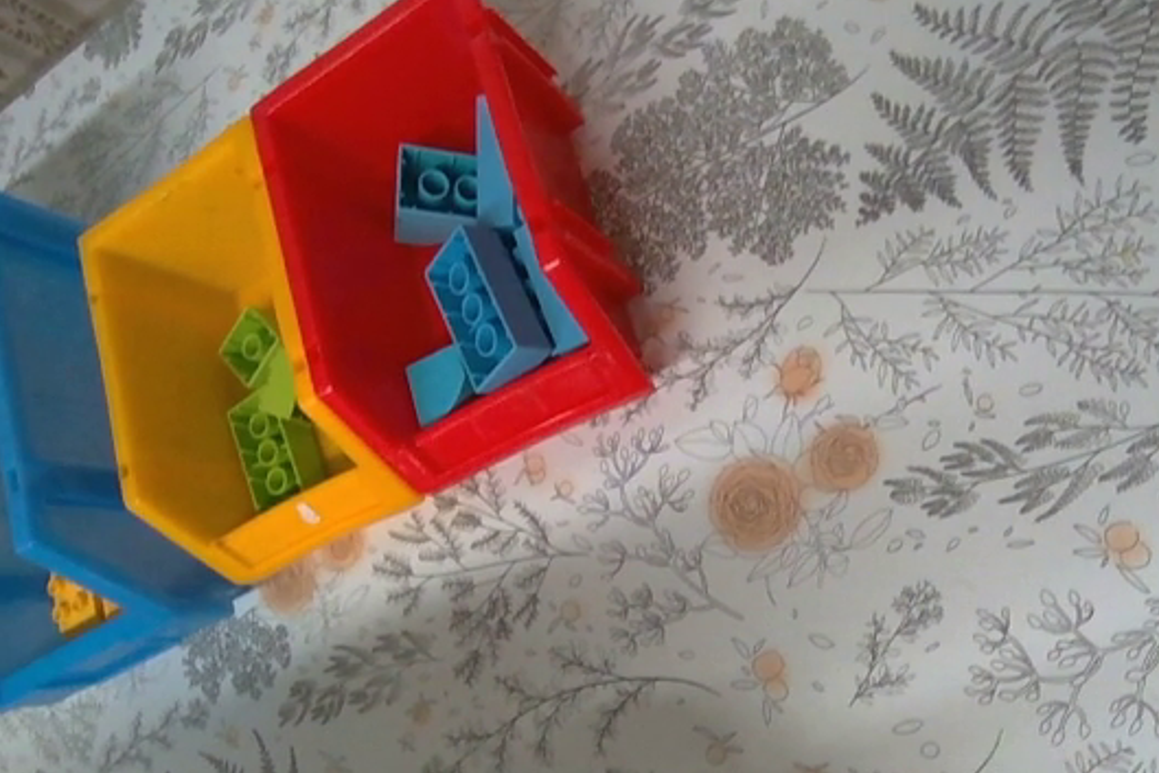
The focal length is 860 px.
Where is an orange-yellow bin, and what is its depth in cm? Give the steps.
Location: (187, 255)
Edges: (136, 200), (299, 557)
Size in pixels = √((299 - 136)² + (557 - 200)²) = 392 px
True size ≈ 18.3 cm
Distance = focal length × true size / size in pixels = 860 × 18.3 / 392 = 40.1 cm
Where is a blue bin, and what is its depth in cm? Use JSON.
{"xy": [66, 526], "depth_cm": 37.1}
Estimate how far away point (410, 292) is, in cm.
41.4
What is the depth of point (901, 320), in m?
0.33
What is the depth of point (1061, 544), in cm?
30.5
